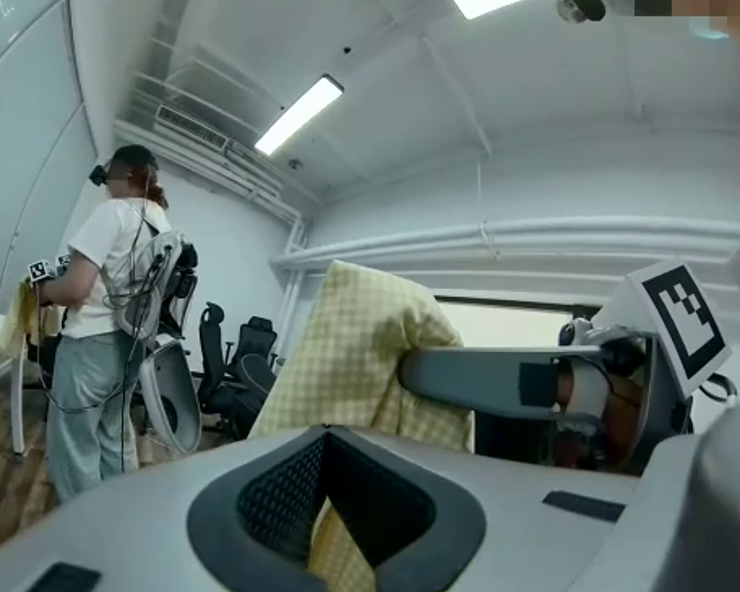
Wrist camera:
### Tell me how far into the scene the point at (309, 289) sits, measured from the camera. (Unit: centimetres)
about 392.1 cm

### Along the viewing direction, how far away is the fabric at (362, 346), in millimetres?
about 133 mm

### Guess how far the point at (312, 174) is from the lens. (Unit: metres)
about 3.738 m

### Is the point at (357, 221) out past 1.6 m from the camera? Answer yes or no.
yes

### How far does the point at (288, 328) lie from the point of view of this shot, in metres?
about 3.888 m

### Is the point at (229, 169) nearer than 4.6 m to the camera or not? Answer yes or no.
yes

